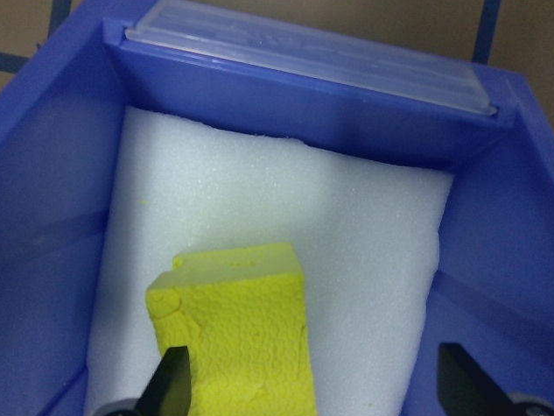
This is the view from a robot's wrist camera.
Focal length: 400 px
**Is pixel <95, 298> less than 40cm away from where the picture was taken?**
Yes.

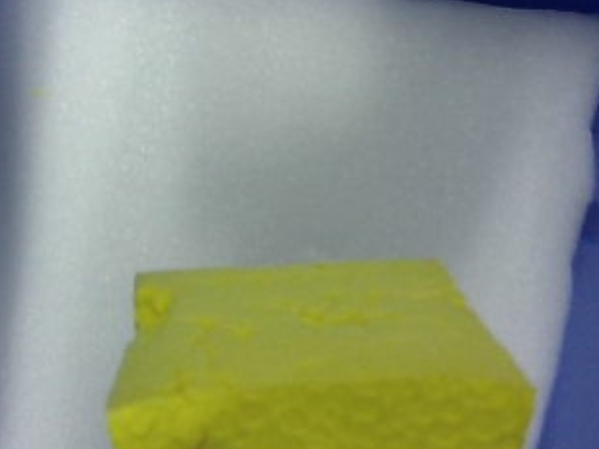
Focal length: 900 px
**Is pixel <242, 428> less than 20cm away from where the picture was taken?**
Yes.

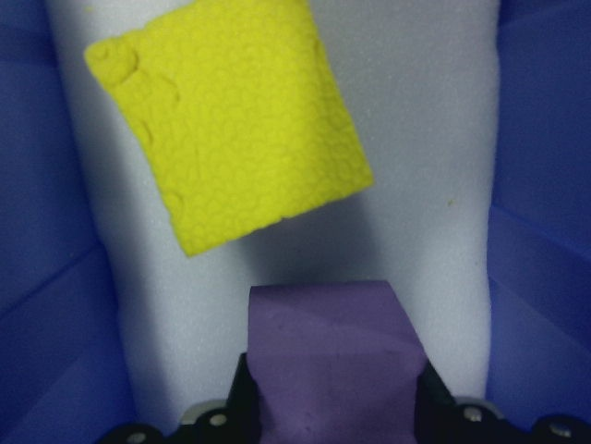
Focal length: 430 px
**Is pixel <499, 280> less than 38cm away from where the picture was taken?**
Yes.

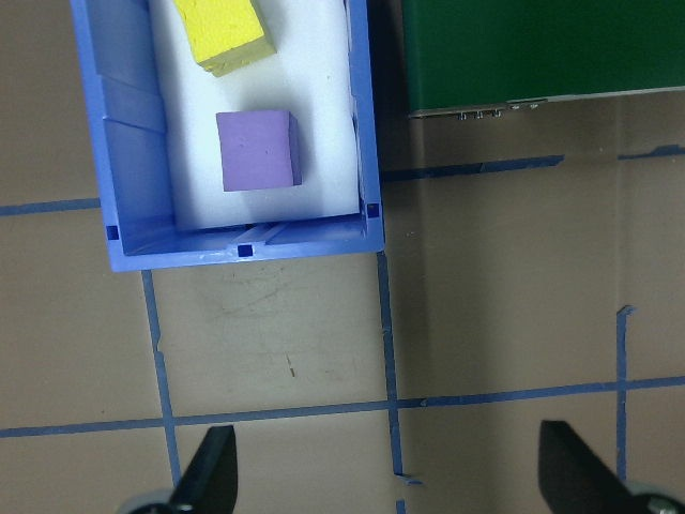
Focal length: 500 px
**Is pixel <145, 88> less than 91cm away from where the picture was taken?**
Yes.

